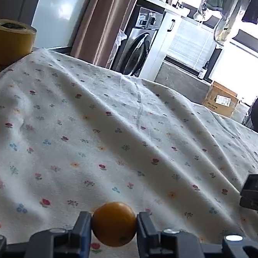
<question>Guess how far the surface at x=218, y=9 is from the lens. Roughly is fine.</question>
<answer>195 cm.</answer>
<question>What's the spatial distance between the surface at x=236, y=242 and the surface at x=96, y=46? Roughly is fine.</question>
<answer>120 cm.</answer>
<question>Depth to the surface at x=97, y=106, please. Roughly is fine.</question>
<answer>32 cm.</answer>
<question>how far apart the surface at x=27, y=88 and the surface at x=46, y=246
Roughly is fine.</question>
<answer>25 cm.</answer>
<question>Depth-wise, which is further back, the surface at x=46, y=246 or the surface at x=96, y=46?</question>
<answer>The surface at x=96, y=46.</answer>
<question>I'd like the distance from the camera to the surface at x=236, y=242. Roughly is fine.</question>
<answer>9 cm.</answer>
